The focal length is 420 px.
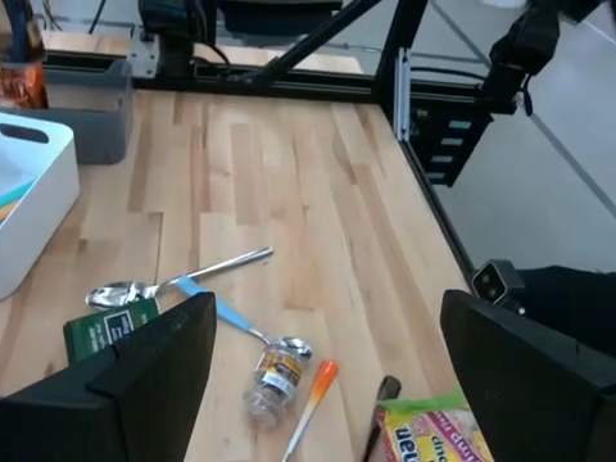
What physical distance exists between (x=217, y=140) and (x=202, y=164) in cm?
6.2

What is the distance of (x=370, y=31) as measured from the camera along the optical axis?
2740 millimetres

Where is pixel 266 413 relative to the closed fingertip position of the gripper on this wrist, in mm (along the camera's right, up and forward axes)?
(-41, -131, 230)

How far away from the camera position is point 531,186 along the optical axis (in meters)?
2.034

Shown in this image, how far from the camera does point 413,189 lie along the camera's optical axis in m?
0.611

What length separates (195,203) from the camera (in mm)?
515

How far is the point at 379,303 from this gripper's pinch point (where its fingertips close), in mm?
365

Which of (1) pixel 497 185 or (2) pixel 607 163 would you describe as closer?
(1) pixel 497 185

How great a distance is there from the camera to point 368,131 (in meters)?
0.694

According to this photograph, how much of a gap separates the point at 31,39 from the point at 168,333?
22.28 inches

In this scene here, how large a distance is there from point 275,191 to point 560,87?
9.904 feet

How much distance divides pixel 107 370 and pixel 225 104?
660 mm

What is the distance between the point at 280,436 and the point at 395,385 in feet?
0.395

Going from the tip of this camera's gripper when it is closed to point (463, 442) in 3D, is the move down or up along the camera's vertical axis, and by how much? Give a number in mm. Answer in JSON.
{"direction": "down", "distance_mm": 143}

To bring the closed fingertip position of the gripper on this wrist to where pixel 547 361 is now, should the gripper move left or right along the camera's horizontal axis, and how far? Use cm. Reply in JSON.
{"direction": "right", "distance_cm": 3.4}

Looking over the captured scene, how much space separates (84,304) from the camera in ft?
1.303

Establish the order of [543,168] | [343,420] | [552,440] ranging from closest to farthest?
[552,440]
[343,420]
[543,168]

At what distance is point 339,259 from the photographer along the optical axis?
496 millimetres

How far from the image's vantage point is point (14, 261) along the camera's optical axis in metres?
0.377

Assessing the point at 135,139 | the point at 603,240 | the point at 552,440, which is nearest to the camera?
the point at 552,440

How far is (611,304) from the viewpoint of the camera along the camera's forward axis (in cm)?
70.3

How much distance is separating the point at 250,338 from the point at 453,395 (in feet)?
0.636

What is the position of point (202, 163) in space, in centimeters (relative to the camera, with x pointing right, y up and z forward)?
(-14.6, 9.3, 56.8)

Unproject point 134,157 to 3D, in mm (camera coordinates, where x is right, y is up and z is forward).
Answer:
(-236, 100, 554)

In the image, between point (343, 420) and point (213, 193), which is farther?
point (213, 193)

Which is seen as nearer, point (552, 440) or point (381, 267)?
point (552, 440)

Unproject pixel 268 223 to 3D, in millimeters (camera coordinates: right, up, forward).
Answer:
(-49, 9, 515)
